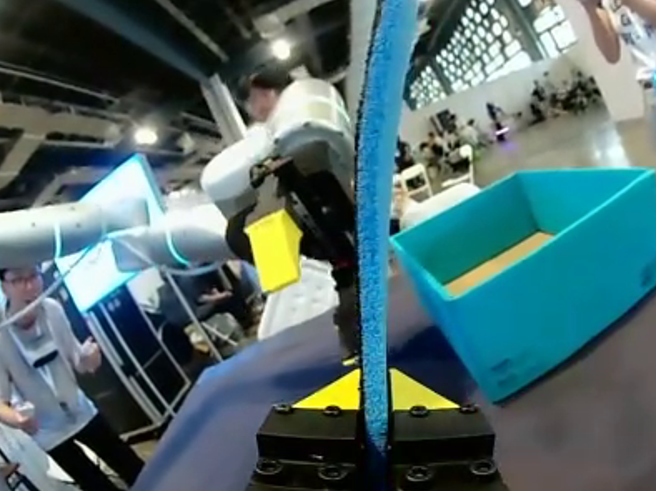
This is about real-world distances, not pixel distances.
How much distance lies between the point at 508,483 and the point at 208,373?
2.894 feet

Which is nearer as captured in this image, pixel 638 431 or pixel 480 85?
pixel 638 431

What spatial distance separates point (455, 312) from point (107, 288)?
95.99 inches

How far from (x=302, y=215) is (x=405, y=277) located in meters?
0.605

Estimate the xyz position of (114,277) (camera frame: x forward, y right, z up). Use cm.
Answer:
(205.6, -146.3, -21.1)

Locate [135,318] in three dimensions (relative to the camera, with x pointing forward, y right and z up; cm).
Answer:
(283.8, -179.1, -66.1)

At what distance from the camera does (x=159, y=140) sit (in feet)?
21.920

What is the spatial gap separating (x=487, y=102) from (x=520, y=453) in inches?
302.07

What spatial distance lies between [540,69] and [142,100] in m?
8.075

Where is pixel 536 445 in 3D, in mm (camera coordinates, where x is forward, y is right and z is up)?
(230, 176, -179)

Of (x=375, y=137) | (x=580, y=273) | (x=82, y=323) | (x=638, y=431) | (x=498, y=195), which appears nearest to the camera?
(x=375, y=137)

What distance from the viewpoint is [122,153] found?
241.09 inches

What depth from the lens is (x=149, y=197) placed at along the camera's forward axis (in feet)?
6.461

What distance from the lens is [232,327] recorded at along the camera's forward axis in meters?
4.070

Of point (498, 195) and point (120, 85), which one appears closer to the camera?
point (498, 195)

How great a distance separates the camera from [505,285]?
11.20 inches

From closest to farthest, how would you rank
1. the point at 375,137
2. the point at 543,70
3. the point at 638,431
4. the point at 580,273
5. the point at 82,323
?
1. the point at 375,137
2. the point at 638,431
3. the point at 580,273
4. the point at 82,323
5. the point at 543,70

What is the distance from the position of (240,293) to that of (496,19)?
7399 millimetres

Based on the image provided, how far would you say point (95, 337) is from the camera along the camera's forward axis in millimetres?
2290

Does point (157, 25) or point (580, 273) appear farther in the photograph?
point (157, 25)

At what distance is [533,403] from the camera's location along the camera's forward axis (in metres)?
0.277

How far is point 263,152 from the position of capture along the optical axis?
0.373 m

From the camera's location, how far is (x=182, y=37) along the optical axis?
16.580ft
